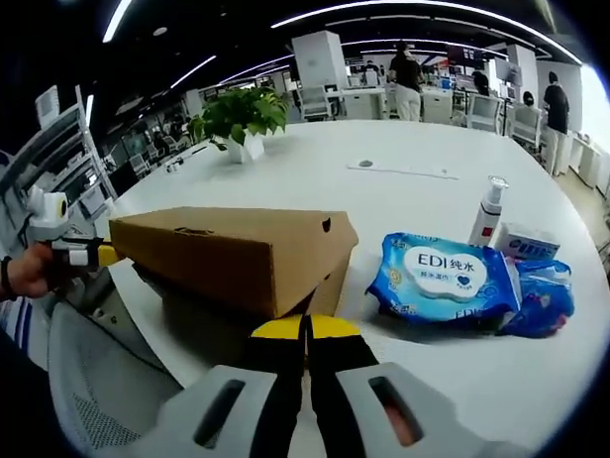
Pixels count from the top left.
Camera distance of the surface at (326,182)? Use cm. 48.1
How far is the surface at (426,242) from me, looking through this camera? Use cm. 23.4
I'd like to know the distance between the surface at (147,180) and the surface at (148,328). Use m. 1.310
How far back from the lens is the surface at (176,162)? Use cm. 109.0
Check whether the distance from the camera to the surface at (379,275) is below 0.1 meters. no
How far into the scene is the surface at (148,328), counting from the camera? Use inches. 9.7
